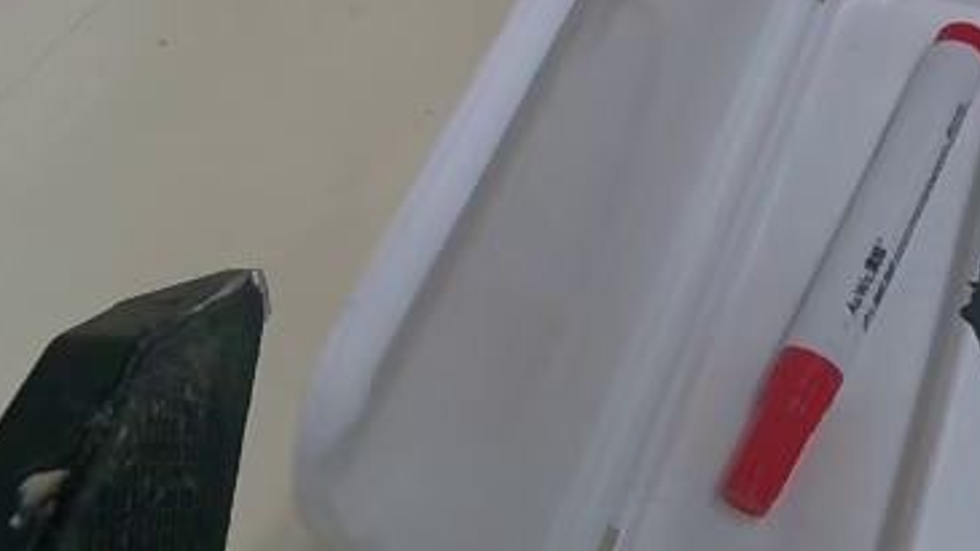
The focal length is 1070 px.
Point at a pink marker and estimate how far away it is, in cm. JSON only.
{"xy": [825, 334], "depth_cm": 21.1}
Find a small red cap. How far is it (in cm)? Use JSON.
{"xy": [801, 383], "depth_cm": 20.5}
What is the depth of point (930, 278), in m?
0.223
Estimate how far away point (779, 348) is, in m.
0.217
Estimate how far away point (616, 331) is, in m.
0.204
